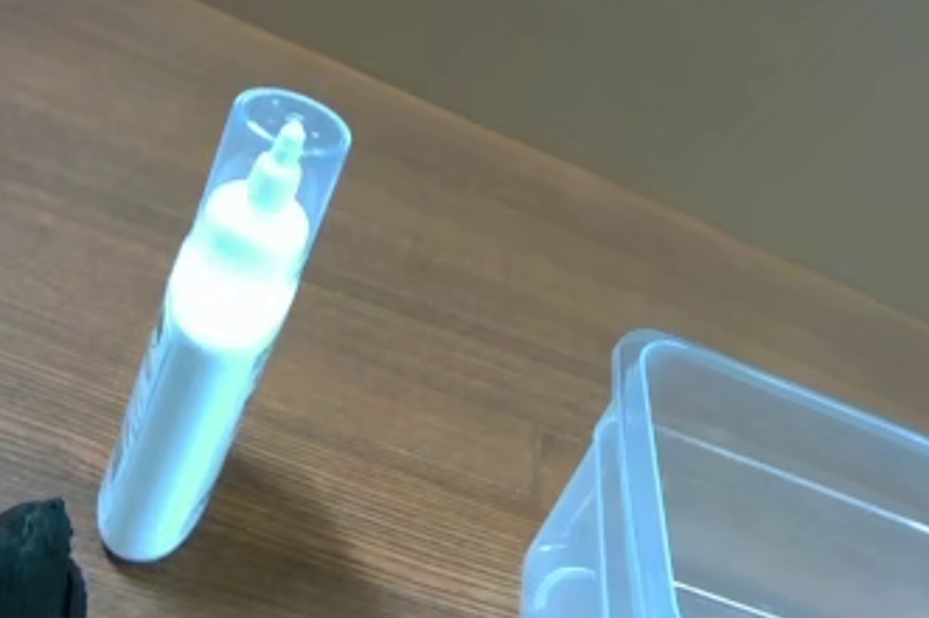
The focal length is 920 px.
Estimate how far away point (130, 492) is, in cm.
24.5
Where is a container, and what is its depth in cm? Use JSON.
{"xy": [745, 546], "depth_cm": 31.3}
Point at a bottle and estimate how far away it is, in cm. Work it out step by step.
Pixel: (282, 150)
Edge pixels: (161, 308), (271, 349)
Apparent span = √((271 - 161)² + (349 - 308)²) = 117 px
Physical span ≈ 2.8 cm
Depth = focal length · physical span / apparent span = 920 · 2.8 / 117 = 22.0 cm
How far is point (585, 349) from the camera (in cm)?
45.1
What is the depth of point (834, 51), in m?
0.58
